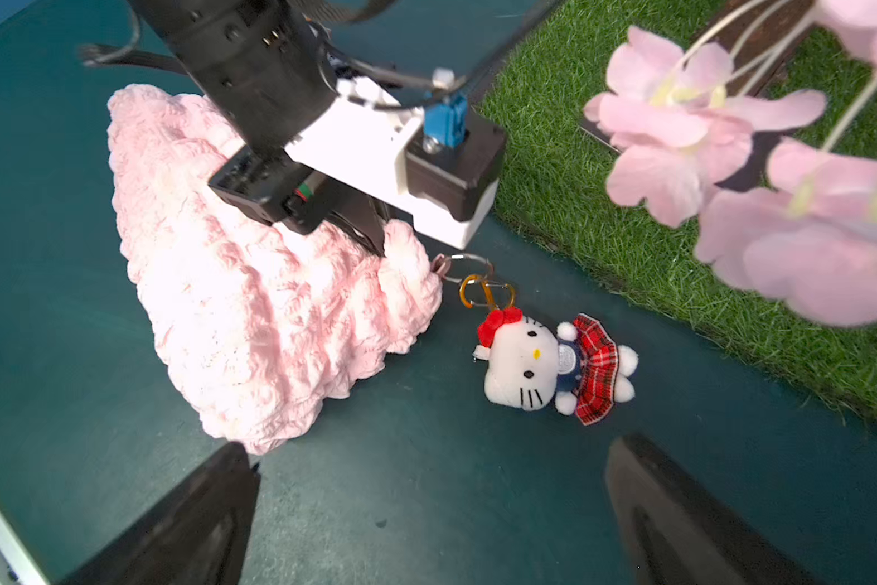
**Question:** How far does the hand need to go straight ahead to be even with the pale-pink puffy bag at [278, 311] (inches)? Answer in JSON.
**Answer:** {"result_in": 4.9}

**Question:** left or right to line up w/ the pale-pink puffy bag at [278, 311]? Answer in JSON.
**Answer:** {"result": "left"}

